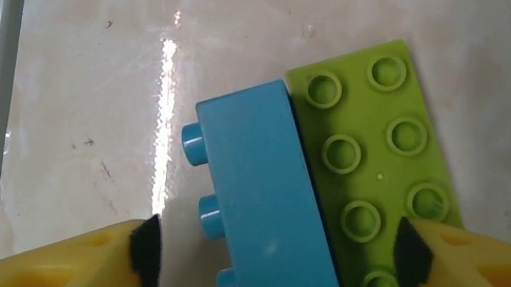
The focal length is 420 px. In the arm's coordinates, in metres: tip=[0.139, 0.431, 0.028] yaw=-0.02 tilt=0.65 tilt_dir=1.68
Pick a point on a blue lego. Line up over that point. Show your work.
Blue lego: at (280, 284)
Where the gripper would land: (277, 240)
Gap right in the picture ≈ 0.001 m
Gap up in the picture ≈ -0.006 m
Picture right, in the arm's axes = (cos(yaw), sin(yaw)) = (cos(-0.02), sin(-0.02)) = (1.000, -0.020)
Picture up, in the arm's axes = (-sin(yaw), cos(yaw)) = (0.020, 1.000)
Move = gap right × picture right + gap up × picture up = 0.001 × (1.000, -0.020) + (-0.006) × (0.020, 1.000) = (0.001, -0.006) m
Target = tip + move = (0.139, 0.431) + (0.001, -0.006) = (0.140, 0.425) m
Distance to move = √(0.001² + (-0.006)²) = 0.006 m
Lined up already (within 0.02 m)? 0.006 < 0.02, so yes
